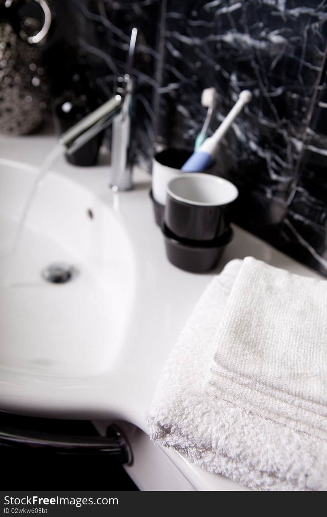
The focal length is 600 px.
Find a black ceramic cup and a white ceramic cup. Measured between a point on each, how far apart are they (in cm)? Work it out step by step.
Black ceramic cup: pixel (198, 206), depth ≈ 61.7 cm
White ceramic cup: pixel (167, 170), depth ≈ 68.5 cm
Difference across the image ≈ 5.7 cm
Depth difference = 68.5 − 61.7 = 6.8 cm
Straight-line distance = √(difference across the image² + depth difference²) = √(5.7² + 6.8²) = 8.9 cm
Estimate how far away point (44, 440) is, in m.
0.53
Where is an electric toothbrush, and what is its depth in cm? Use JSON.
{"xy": [214, 140], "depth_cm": 67.8}
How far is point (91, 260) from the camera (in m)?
0.80
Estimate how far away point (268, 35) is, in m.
0.65
